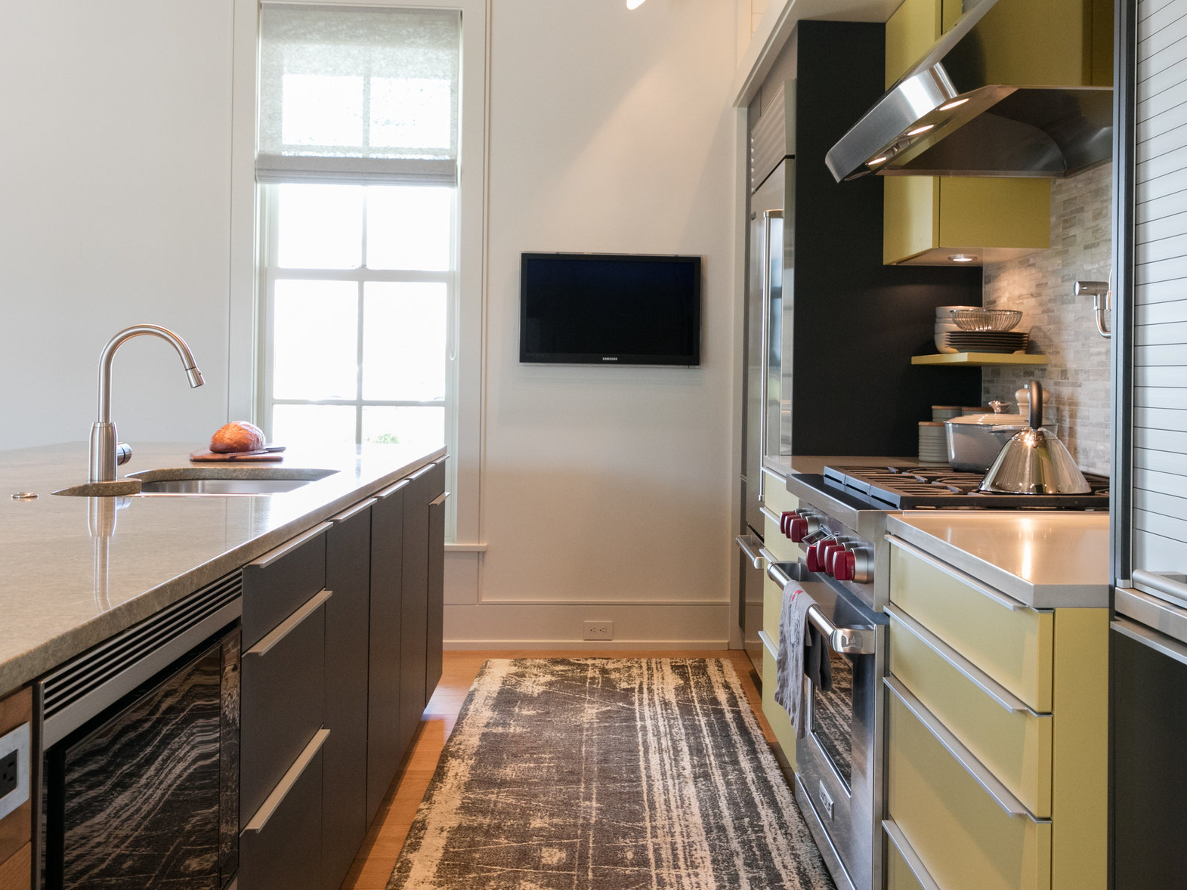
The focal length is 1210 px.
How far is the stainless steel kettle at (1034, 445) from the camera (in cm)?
239.1
